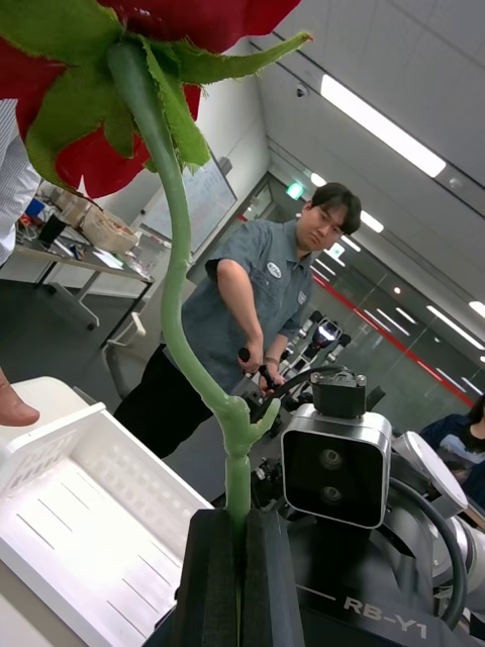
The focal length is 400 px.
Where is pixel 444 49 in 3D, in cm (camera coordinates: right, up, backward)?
(122.8, 165.8, -236.2)

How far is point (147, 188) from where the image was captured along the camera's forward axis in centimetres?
378.2

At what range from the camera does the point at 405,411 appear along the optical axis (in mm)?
5504

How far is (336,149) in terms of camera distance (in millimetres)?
4429

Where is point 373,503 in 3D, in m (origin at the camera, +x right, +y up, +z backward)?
(0.051, -0.069, -0.152)

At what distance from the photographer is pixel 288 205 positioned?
619.7 cm

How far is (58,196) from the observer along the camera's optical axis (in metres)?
2.717

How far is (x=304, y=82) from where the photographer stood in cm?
372.7

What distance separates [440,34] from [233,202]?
330.7 cm

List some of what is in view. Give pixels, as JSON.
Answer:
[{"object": "red flowers", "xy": [175, 227]}]

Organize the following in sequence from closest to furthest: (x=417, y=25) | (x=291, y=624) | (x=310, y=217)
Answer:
(x=291, y=624) < (x=310, y=217) < (x=417, y=25)

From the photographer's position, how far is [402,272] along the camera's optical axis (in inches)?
226.84

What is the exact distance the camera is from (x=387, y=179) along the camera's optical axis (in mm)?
4229

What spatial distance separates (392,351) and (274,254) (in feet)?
15.780

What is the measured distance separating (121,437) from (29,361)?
1.970 m

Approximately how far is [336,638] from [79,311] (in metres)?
3.696

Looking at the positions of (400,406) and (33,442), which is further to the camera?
(400,406)

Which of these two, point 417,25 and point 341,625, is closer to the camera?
point 341,625
